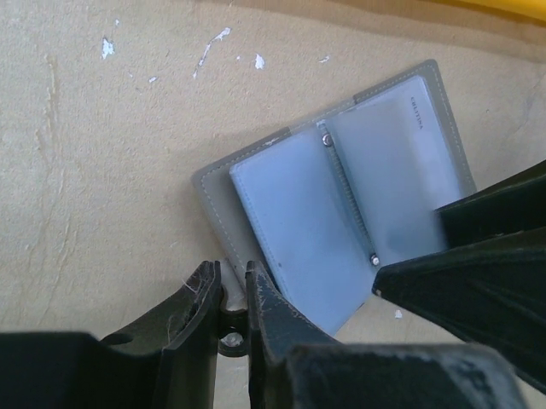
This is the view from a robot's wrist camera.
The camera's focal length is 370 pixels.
Checking pixel <456, 330> against pixel <278, 166>, the one with less depth is pixel <456, 330>.
The card holder seen at <329, 213> lies at roughly 0.19 m from the camera.
Measured from the camera, the farther of pixel <66, 188> and pixel <191, 313> is pixel <66, 188>.
The depth at pixel <321, 142> is 0.19 m.
Pixel <71, 326> appears at a camera distance of 0.16 m.
